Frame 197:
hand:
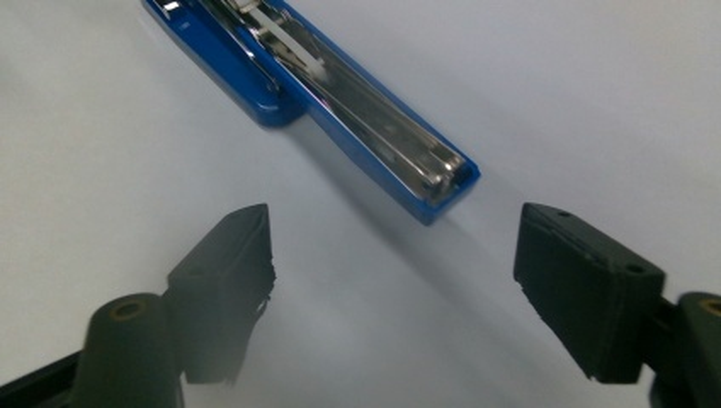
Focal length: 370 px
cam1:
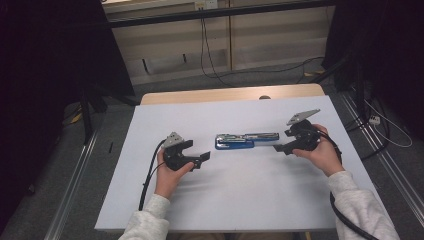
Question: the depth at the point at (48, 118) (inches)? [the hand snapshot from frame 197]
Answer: Close to 6.8 inches.

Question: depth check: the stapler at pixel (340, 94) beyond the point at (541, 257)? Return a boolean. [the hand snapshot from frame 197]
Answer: true

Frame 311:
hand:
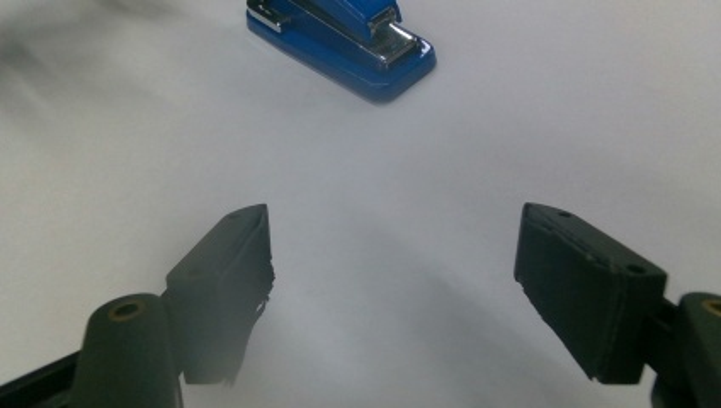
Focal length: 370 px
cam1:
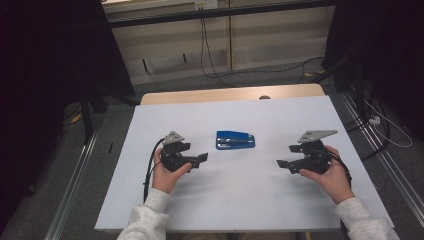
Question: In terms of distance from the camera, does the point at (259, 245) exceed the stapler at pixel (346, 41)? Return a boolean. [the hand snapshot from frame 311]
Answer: false

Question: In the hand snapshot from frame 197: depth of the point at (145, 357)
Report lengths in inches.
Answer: It's about 2.1 inches away.

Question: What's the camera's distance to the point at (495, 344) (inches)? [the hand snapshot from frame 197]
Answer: The camera is 5.0 inches from the point at (495, 344).

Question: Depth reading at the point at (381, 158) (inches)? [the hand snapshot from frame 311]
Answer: Around 7.0 inches.

